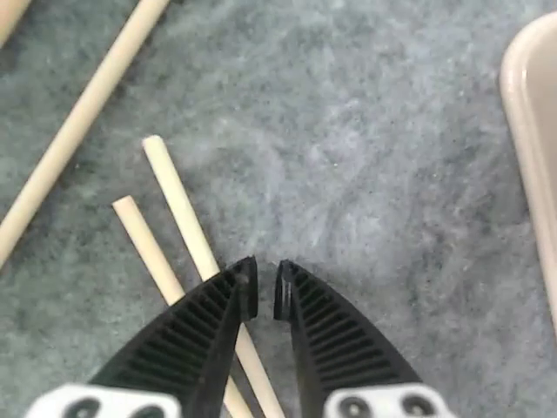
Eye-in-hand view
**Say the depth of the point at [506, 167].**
14.9 centimetres

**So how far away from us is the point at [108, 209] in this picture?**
14.0 centimetres

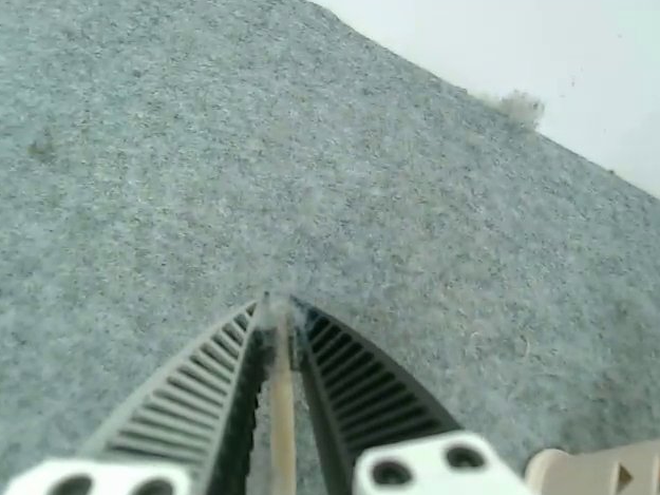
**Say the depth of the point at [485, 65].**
31.4 centimetres

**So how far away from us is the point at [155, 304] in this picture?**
17.7 centimetres

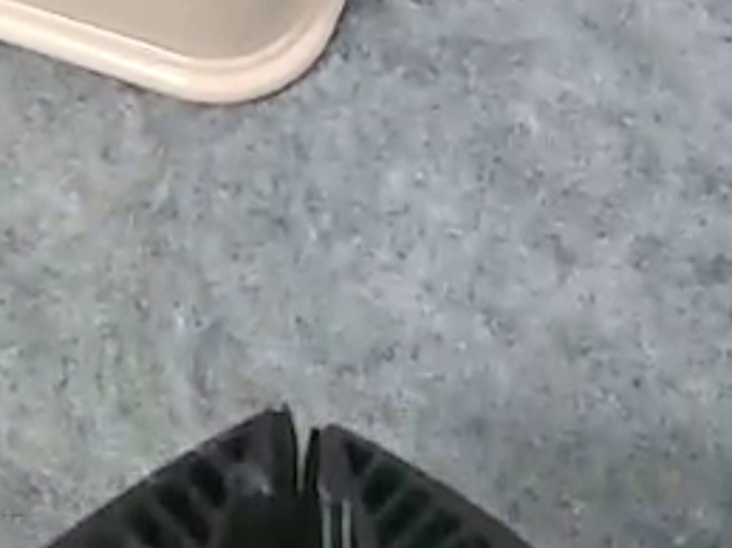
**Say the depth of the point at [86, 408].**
18.1 centimetres

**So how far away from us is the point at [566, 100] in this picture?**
20.4 centimetres

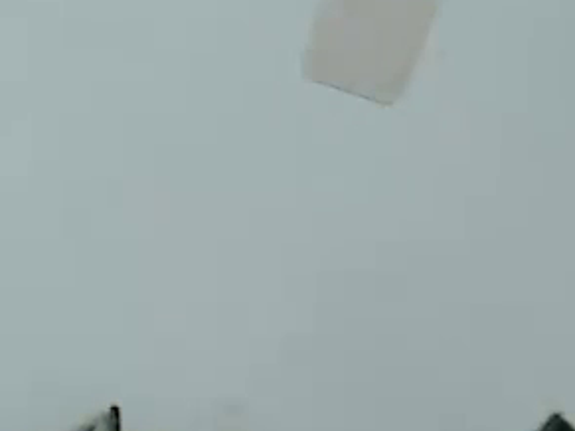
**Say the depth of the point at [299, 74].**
35.9 centimetres

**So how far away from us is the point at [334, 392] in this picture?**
43.8 centimetres

